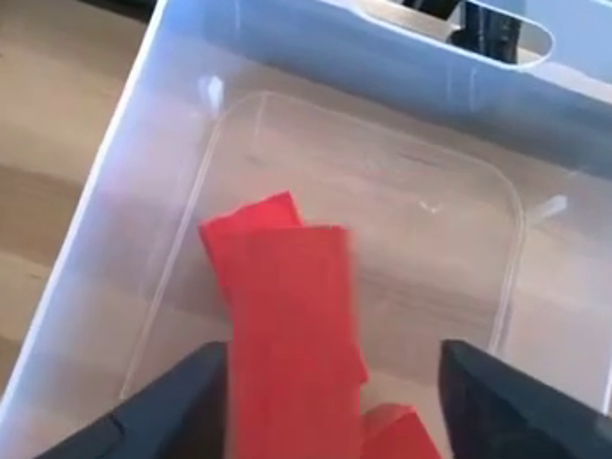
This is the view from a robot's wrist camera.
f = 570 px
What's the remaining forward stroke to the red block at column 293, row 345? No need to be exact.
2 cm
